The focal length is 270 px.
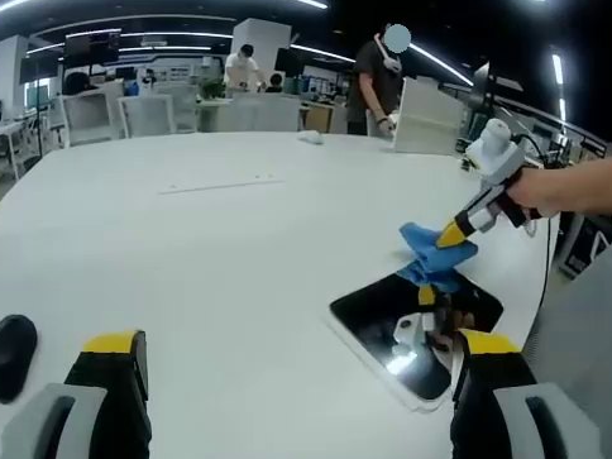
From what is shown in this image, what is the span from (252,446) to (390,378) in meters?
0.144

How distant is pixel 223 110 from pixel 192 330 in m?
2.318

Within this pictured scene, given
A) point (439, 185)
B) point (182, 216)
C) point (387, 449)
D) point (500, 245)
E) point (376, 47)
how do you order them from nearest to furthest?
point (387, 449)
point (182, 216)
point (500, 245)
point (439, 185)
point (376, 47)

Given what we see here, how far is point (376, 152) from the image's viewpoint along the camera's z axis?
126.5cm

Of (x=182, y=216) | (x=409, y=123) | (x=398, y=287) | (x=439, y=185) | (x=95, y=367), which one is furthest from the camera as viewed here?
(x=409, y=123)

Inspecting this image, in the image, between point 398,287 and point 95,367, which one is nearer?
point 95,367

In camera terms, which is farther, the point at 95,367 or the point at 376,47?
the point at 376,47

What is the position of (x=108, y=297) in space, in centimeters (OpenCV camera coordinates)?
(-23.6, 8.1, 25.0)

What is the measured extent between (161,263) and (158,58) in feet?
18.569

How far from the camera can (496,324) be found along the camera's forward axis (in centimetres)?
30.2

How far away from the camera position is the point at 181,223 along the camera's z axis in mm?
425

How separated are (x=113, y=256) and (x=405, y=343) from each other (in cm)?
40.4

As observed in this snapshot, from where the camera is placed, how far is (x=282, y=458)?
14.9 centimetres

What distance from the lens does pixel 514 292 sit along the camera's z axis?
379mm

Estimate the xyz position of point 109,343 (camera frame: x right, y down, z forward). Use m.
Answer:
(-0.074, 0.043, 0.075)

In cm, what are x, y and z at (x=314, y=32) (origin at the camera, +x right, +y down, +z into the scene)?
(18.5, -376.1, 412.6)

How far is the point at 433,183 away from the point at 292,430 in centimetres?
93.8

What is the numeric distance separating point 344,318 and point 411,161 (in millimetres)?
1116

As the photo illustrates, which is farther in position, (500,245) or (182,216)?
(500,245)

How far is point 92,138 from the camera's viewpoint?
1.412 meters

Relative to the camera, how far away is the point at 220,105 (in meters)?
2.189

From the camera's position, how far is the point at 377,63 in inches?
61.56

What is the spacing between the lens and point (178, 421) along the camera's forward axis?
15.8 centimetres
